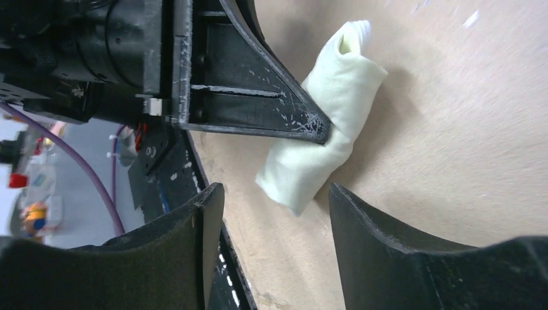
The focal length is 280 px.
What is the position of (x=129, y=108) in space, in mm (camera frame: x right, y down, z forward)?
(-188, -65, 351)

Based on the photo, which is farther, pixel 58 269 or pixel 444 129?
pixel 444 129

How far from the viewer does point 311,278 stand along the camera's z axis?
191 mm

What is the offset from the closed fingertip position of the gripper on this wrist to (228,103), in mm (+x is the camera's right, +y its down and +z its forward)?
(-27, -47, 9)

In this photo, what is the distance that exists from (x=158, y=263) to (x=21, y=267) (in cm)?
3.4

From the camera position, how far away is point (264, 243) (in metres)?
0.22

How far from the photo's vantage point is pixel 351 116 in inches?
5.93

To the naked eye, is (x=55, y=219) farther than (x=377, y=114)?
Yes

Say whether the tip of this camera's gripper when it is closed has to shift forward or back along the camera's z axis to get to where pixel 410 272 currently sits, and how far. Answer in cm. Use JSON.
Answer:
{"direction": "back", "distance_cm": 9.2}

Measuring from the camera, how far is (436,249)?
6.2 cm

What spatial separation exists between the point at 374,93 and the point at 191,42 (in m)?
0.10

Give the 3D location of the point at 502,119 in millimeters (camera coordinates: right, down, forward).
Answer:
(107, -20, 133)

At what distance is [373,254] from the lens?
0.261ft

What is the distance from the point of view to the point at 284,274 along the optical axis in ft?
0.68

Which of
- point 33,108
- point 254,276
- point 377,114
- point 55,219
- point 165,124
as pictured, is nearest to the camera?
point 377,114

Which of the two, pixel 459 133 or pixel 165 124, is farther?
pixel 165 124

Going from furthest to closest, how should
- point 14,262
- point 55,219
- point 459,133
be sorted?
point 55,219 → point 459,133 → point 14,262

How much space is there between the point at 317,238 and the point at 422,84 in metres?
0.12

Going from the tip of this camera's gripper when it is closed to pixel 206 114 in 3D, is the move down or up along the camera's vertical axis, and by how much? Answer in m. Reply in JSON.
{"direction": "up", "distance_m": 0.041}

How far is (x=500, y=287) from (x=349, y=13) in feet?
0.66

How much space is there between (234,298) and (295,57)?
0.671ft

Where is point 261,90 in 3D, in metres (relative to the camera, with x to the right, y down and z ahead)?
(-0.010, -0.039, 0.155)

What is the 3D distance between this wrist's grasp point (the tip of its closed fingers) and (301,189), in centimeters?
2.7

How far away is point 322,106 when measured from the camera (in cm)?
15.2

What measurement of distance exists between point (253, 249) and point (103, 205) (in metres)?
0.35

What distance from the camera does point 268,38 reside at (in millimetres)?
251

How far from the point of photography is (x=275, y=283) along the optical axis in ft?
0.69
